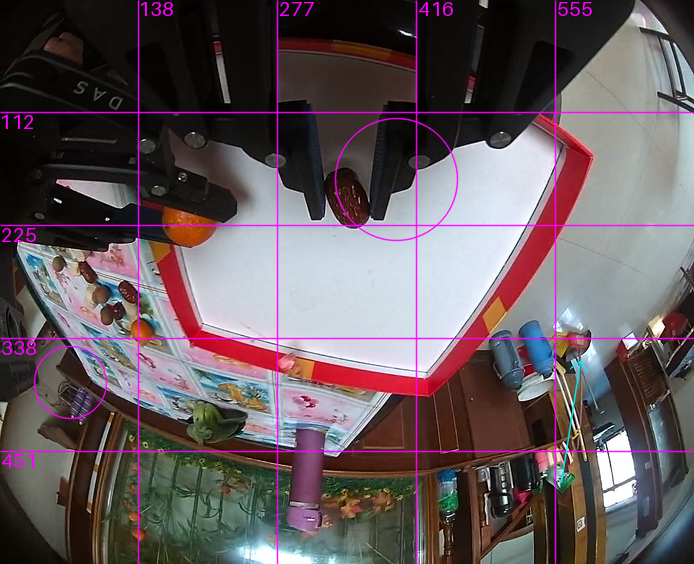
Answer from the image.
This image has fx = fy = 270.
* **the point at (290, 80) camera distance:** 109 mm
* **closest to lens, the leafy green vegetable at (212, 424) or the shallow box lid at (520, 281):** the shallow box lid
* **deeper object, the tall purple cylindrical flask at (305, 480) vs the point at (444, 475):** the point at (444, 475)
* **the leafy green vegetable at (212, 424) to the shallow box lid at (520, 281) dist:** 517 mm
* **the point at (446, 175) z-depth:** 137 mm
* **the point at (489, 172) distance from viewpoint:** 132 mm
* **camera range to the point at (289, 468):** 1023 mm
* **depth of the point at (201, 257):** 193 mm
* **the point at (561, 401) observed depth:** 1285 mm
